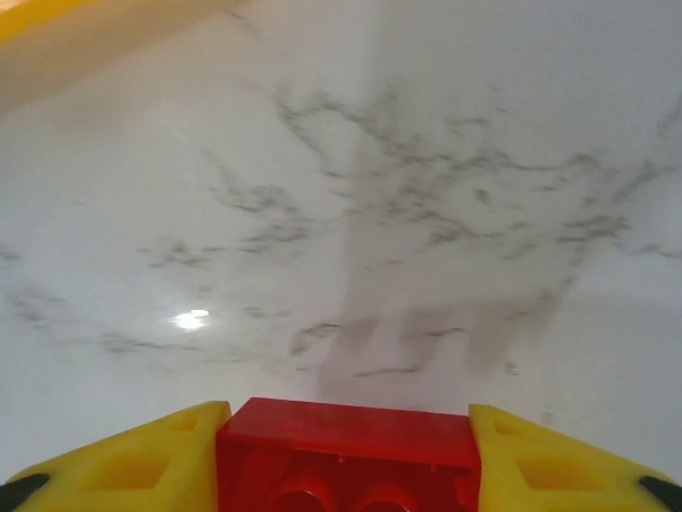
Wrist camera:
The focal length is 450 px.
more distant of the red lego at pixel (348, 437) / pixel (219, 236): Pixel (219, 236).
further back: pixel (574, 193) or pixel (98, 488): Pixel (574, 193).
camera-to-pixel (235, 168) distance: 117 mm.
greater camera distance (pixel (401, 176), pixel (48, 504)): Pixel (401, 176).
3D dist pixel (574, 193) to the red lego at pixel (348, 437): 73 mm.
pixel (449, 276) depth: 107 mm.
